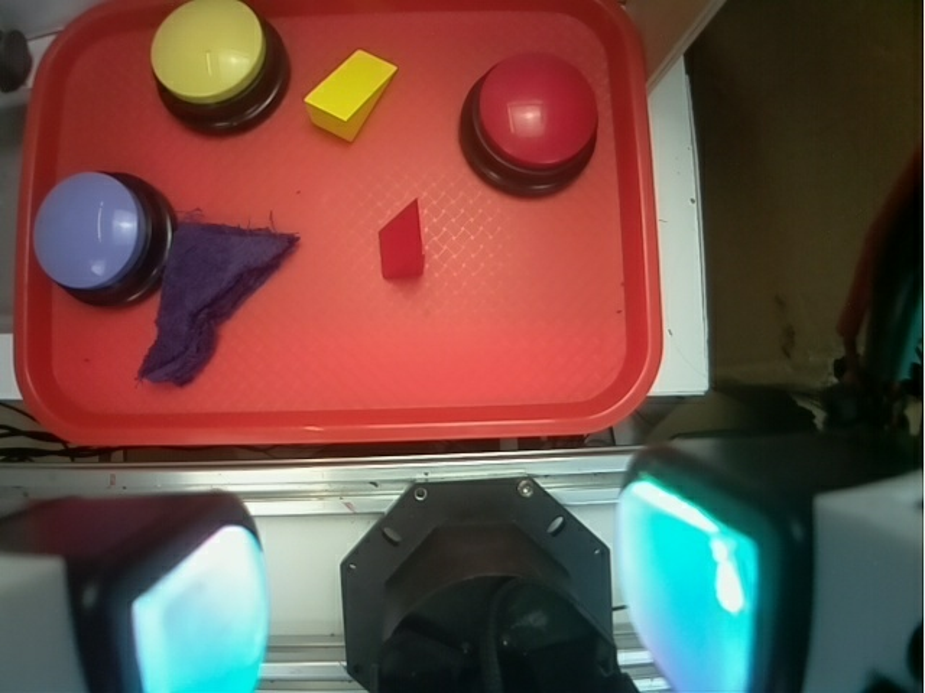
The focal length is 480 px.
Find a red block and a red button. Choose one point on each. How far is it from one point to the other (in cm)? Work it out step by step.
Red block: pixel (399, 237), depth ≈ 27.2 cm
Red button: pixel (538, 107), depth ≈ 25.4 cm
Difference in the image plane ≈ 10.2 cm
Depth difference = 27.2 - 25.4 = 1.8 cm
Distance = sqrt(difference in the image plane^2 + depth difference^2) = sqrt(10.2^2 + 1.8^2) = 10.4 cm
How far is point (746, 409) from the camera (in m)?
0.293
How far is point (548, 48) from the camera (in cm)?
29.3
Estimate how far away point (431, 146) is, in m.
0.288
